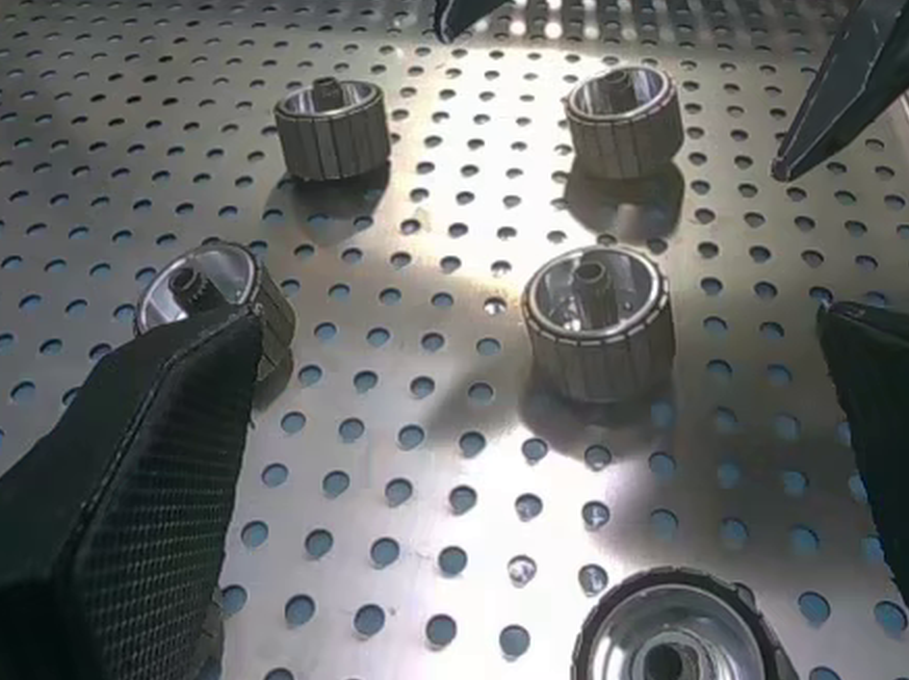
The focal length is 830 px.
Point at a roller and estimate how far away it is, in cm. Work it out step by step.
Pixel: (598, 323)
Edges: (585, 248), (615, 406)
Size in pixels = √((615 - 585)² + (406 - 248)²) = 161 px
Real size ≈ 4.0 cm
Depth = focal length × real size / size in pixels = 830 × 4.0 / 161 = 20.6 cm
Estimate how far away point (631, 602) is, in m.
0.155
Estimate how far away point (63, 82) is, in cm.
32.9
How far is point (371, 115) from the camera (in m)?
0.262
